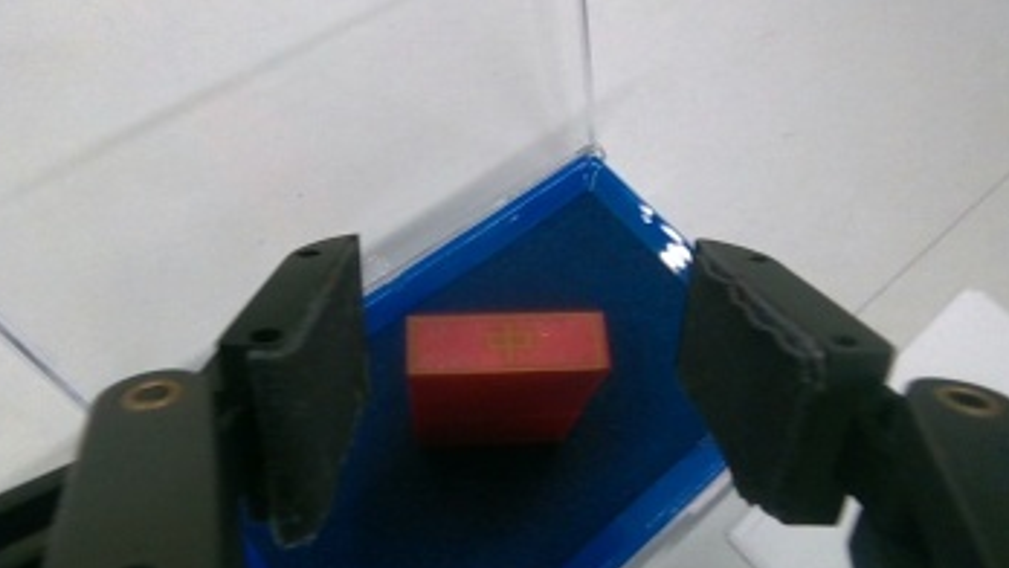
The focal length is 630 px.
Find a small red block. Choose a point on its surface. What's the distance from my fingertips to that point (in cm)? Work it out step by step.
Where the fingertips would meet: pixel (509, 317), depth ≈ 10.8 cm
Small red block: pixel (508, 375), depth ≈ 10.0 cm
Forward = object depth − fingertip depth = 10.0 − 10.8 = -0.8 cm
Right of the fingertips ≈ 0.0 cm
Down from the fingertips ≈ 0.9 cm
Straight-line distance = √(forward² + right² + down²) = √((-0.8)² + 0.0² + 0.9²) = 1.2 cm
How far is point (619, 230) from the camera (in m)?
0.163
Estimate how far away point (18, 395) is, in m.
0.151
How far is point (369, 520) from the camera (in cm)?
12.9
